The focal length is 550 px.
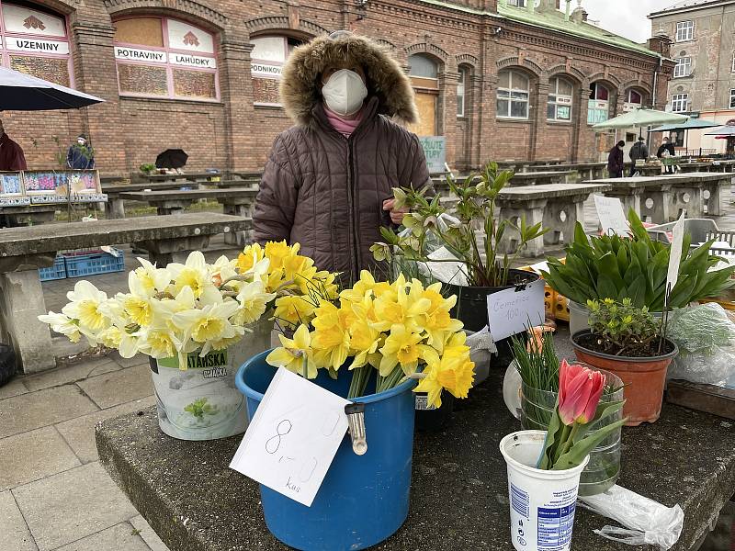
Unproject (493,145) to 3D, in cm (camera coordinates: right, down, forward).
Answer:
(423, -435, 1853)

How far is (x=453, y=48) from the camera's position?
16781 mm

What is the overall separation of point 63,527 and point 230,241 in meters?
6.34

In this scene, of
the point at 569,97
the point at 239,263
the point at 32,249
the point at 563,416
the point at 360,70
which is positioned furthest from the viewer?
the point at 569,97

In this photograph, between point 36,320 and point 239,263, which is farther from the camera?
point 36,320

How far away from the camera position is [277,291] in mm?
1062

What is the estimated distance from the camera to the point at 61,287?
18.5 feet

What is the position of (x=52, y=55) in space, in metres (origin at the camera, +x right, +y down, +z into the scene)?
(-5.99, -4.19, 10.55)

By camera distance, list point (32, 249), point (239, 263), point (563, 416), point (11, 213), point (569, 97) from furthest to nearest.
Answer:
point (569, 97), point (11, 213), point (32, 249), point (239, 263), point (563, 416)

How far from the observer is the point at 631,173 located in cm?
1559

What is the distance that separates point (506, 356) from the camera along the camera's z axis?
139cm

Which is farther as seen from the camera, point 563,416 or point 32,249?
point 32,249

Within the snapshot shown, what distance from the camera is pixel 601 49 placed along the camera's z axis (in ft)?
72.2

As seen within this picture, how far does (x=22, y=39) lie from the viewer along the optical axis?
10.2 metres

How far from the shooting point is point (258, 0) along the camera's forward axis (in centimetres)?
1270

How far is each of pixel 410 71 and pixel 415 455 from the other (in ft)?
53.3

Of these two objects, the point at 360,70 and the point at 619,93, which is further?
the point at 619,93

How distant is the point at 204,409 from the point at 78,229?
318 cm

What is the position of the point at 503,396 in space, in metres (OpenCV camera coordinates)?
(0.30, 0.27, 1.24)

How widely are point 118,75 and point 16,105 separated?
21.4 ft

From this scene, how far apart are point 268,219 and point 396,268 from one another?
1214mm

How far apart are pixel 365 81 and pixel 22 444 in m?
2.37

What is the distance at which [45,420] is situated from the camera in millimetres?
2957
